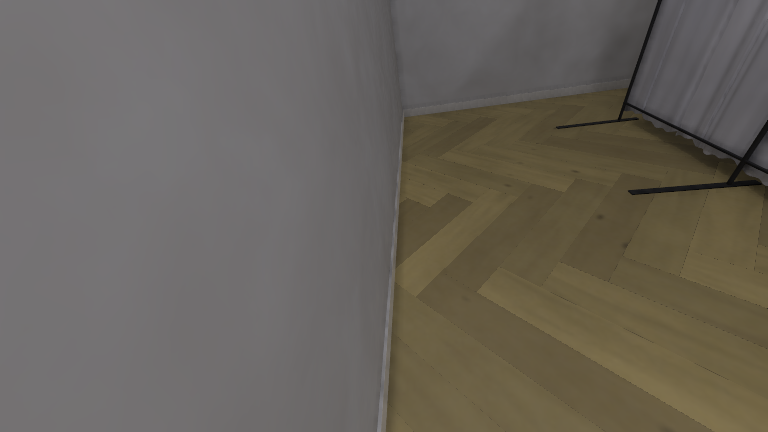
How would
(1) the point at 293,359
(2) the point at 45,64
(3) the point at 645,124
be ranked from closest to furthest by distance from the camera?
(2) the point at 45,64, (1) the point at 293,359, (3) the point at 645,124

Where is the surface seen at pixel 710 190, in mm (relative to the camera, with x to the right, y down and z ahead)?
(1663, -130, 1436)

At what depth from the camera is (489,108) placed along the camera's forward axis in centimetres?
287.7

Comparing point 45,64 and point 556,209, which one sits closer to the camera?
point 45,64

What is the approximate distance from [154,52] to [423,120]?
113.68 inches

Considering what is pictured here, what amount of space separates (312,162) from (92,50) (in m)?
0.317

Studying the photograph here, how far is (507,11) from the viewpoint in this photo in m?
2.459

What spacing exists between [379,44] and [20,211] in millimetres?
1664

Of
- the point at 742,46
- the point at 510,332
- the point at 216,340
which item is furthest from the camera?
the point at 742,46

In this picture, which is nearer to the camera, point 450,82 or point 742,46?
point 742,46

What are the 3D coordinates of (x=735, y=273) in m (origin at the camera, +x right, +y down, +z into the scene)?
(1.325, 0.217, 1.063)

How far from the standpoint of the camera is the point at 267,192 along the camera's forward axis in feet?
1.103

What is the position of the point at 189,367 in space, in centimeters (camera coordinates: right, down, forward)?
(-14.7, 11.5, 21.3)

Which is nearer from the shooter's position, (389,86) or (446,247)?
(446,247)

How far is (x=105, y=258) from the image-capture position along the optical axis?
0.538 ft

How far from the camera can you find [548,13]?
96.31 inches

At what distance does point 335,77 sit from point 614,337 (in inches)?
46.77

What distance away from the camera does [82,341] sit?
0.493 ft

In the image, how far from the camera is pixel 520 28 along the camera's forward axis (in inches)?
99.44

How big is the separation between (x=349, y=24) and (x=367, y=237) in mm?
637

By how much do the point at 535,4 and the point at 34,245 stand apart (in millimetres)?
3269

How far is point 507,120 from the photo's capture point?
100.74 inches

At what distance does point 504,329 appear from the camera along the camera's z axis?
3.381 ft
